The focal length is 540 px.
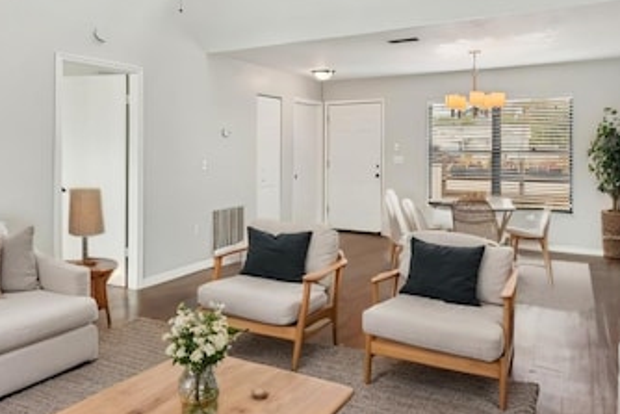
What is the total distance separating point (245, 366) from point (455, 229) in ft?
9.33

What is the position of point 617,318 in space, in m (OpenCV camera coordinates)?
(2.45, 0.86, 4.61)

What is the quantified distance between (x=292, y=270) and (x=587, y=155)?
4777 mm

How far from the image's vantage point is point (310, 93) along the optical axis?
822 cm

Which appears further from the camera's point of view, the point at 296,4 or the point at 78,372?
the point at 296,4

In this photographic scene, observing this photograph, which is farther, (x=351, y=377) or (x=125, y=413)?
(x=351, y=377)

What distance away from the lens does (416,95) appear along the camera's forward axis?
25.8 feet

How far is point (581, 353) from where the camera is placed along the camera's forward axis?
390cm

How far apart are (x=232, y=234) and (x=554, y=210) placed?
13.5 ft

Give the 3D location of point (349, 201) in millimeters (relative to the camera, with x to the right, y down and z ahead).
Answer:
(614, -130, 8582)

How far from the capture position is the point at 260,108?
7098 mm

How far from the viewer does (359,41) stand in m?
5.21

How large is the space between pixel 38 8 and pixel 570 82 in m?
6.16

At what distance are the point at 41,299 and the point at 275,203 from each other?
14.4ft

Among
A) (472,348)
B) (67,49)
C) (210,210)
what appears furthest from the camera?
(210,210)

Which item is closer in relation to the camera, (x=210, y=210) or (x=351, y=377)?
(x=351, y=377)

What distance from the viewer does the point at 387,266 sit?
630cm

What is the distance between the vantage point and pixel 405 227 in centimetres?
501

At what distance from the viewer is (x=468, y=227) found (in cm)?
486

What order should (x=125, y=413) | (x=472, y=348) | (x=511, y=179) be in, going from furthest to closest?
(x=511, y=179) → (x=472, y=348) → (x=125, y=413)

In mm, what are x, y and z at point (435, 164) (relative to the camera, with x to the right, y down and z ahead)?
(1804, -655, 7904)

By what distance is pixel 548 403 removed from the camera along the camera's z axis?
321 centimetres

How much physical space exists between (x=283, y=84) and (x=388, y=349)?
16.1ft
